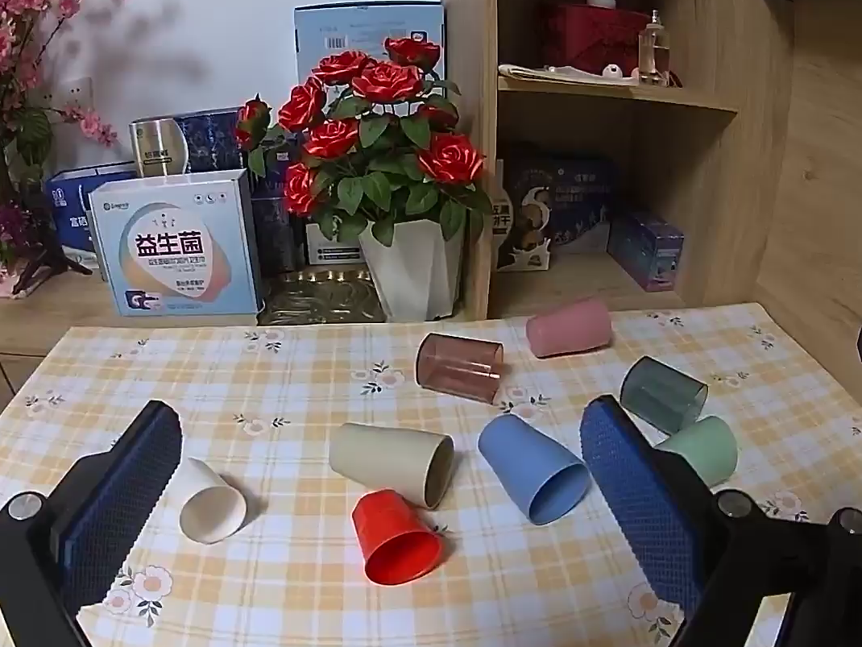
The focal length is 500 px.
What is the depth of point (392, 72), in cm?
54.6
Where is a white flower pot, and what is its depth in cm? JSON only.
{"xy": [419, 271], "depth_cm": 71.7}
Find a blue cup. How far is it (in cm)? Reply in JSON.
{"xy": [544, 478], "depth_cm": 37.3}
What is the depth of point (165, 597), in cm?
32.4
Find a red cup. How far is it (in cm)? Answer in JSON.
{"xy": [401, 550], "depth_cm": 36.8}
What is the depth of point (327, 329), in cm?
73.3
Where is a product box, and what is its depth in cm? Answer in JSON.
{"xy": [177, 238], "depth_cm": 76.8}
